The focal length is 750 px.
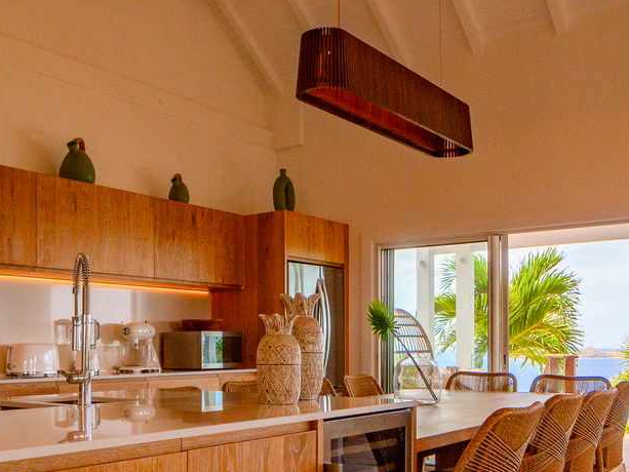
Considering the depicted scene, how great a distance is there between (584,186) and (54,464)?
5386 mm

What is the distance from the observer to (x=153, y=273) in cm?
545

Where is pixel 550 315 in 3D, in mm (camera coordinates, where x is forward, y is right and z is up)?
(9195, 2556, -986)

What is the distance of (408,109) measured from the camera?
3.28m

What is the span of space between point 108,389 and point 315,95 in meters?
2.59

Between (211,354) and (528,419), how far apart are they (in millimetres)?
3358

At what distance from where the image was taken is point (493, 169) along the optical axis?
6436 millimetres

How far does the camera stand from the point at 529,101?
6.40 m

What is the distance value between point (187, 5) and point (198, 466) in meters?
5.72

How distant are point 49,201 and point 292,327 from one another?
2.77 metres

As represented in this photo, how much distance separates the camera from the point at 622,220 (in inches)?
233

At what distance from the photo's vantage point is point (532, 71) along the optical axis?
21.1 feet

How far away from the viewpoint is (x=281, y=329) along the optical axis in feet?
8.03

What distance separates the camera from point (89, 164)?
509cm

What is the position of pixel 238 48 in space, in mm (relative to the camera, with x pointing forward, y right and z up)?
(7206, -785, 1671)

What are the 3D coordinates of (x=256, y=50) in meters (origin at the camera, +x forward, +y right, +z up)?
(7.06, -0.61, 1.61)

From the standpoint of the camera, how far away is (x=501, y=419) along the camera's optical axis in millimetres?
2651
